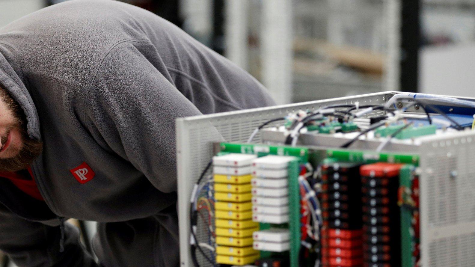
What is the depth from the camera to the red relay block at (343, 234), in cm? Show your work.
Opposite edges: (327, 233), (361, 234)
Real size parallel to the image plane ≈ 3.6 cm
Size in pixels = √((361 − 327)² + (234 − 233)²) = 34 px
Focal length ≈ 2180 px
Distance from the camera = focal length × real size ÷ size in pixels = 2180 × 3.6 ÷ 34 = 230.8 cm
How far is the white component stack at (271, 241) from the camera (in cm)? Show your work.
Opposite edges: (253, 239), (289, 239)
Real size parallel to the image plane ≈ 4.0 cm
Size in pixels = 289 − 253 = 36 px
Distance from the camera = focal length × real size ÷ size in pixels = 2180 × 4.0 ÷ 36 = 242.2 cm
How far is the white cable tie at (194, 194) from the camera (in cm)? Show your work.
Opposite edges: (197, 183), (191, 202)
Real size parallel to the image plane ≈ 2.2 cm
Size in pixels = √((197 − 191)² + (202 − 183)²) = 20 px
Distance from the camera = focal length × real size ÷ size in pixels = 2180 × 2.2 ÷ 20 = 239.8 cm
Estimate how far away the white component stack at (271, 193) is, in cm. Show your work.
Opposite edges: (274, 155), (269, 223)
Real size parallel to the image plane ≈ 7.5 cm
Size in pixels = √((274 − 269)² + (223 − 155)²) = 68 px
Distance from the camera = focal length × real size ÷ size in pixels = 2180 × 7.5 ÷ 68 = 240.4 cm
